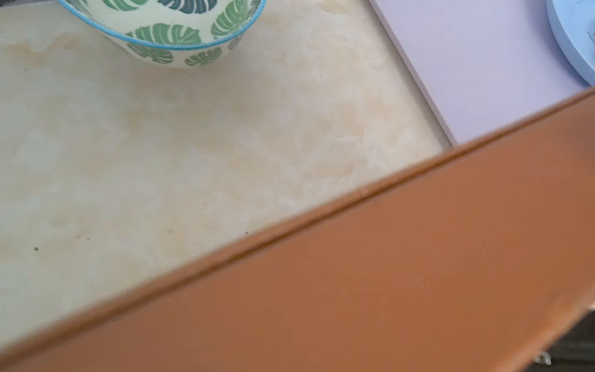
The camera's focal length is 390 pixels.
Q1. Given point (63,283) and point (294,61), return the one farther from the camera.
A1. point (294,61)

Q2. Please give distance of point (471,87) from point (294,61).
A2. 154 mm

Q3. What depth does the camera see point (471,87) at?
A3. 333 mm

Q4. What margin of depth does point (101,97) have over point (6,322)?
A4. 58 mm

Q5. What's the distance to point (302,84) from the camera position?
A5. 315 mm

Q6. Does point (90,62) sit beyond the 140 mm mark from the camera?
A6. yes

